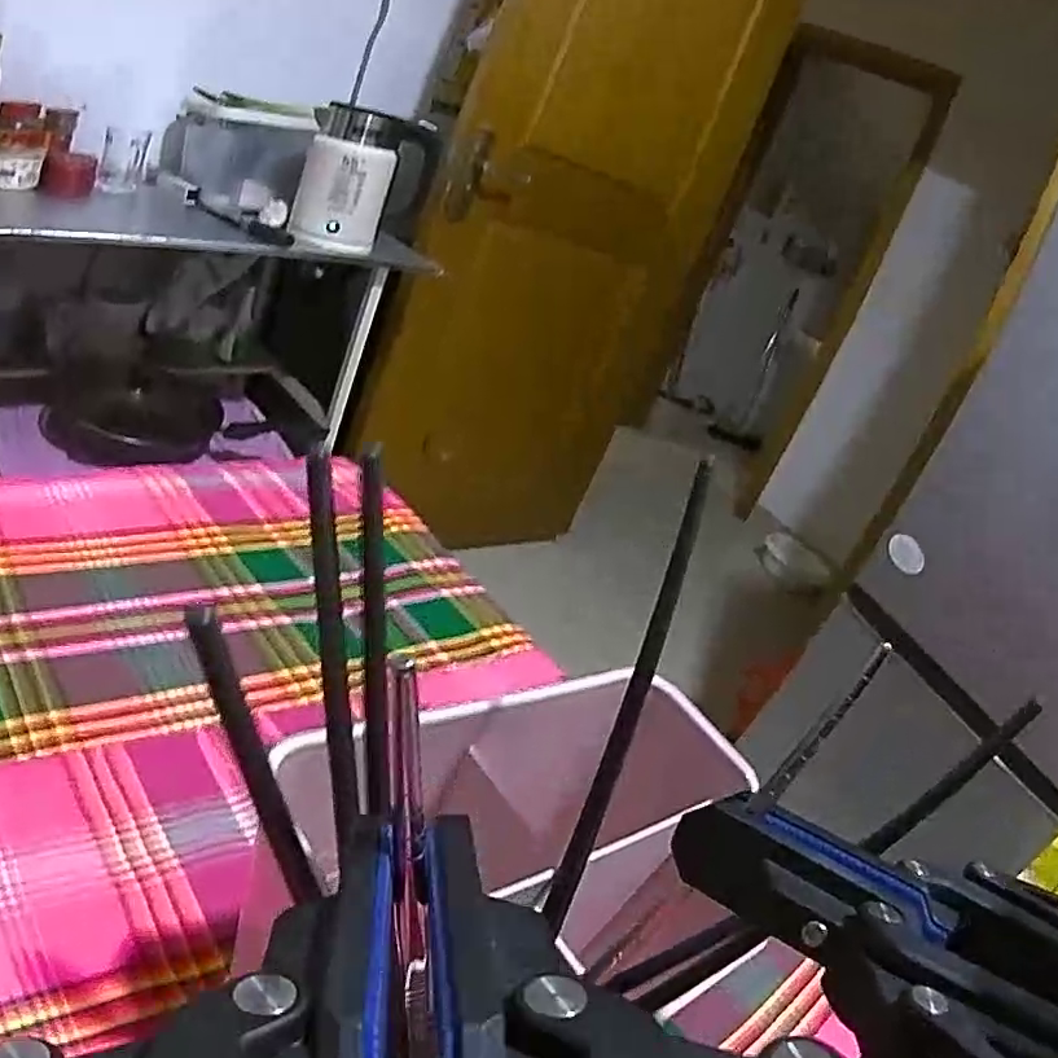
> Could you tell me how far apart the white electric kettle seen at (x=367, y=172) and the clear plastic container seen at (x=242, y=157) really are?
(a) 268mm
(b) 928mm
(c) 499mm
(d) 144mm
(a)
